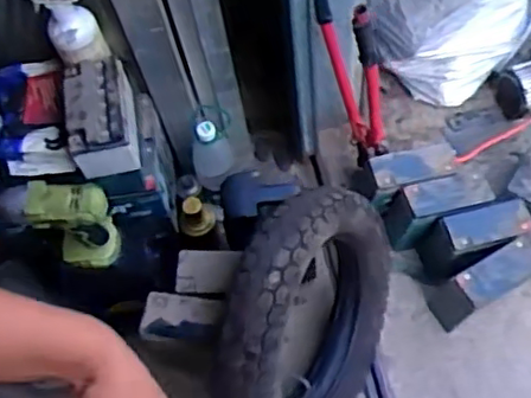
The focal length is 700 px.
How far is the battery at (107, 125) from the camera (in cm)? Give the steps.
Endpoints: (91, 61), (103, 177)
True size: about 17.1 cm
Size in the image = sqrt((103 - 91)^2 + (177 - 61)^2) = 117 px
Depth = focal length * true size / size in the image = 700 * 17.1 / 117 = 102.3 cm
